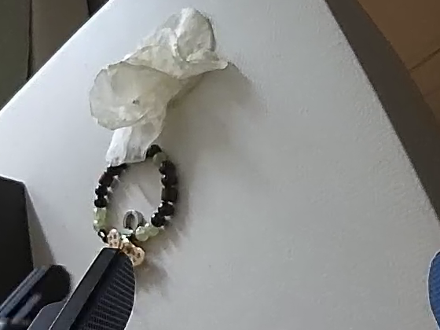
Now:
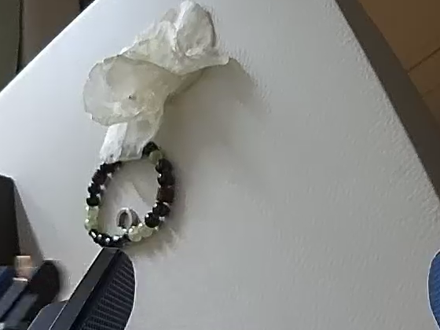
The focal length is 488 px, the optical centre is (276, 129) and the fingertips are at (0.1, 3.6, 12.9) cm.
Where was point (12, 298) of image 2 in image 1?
[17, 299]
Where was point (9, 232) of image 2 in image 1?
[21, 234]
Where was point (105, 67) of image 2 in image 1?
[110, 73]
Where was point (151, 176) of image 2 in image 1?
[156, 177]
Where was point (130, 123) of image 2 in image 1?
[135, 127]
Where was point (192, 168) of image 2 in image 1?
[194, 169]
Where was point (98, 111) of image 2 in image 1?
[104, 116]
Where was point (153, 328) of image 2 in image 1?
[157, 326]
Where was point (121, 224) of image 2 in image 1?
[128, 225]
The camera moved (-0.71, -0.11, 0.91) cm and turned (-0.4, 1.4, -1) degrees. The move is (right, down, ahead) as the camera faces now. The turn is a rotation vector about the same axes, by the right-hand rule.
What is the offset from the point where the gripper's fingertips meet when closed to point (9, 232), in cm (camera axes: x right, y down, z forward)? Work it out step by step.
Same point in image 1: (21, 234)
Lens distortion: too large to triangulate
Estimated depth ≈ 30.0 cm
Right of the camera ≈ -18.8 cm
Down from the camera ≈ 7.2 cm
Offset = (right, down, depth) − fingertips = (-18.8, 7.2, 30.0) − (0.1, 3.6, 12.9) = (-18.9, 3.6, 17.1) cm
Between the fingers? no
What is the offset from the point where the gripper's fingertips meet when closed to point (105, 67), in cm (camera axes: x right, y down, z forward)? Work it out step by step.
Same point in image 1: (110, 73)
Lens distortion: too large to triangulate
Estimated depth ≈ 25.0 cm
Right of the camera ≈ -9.2 cm
Down from the camera ≈ -3.3 cm
Offset = (right, down, depth) − fingertips = (-9.2, -3.3, 25.0) − (0.1, 3.6, 12.9) = (-9.3, -6.9, 12.1) cm
Between the fingers? no
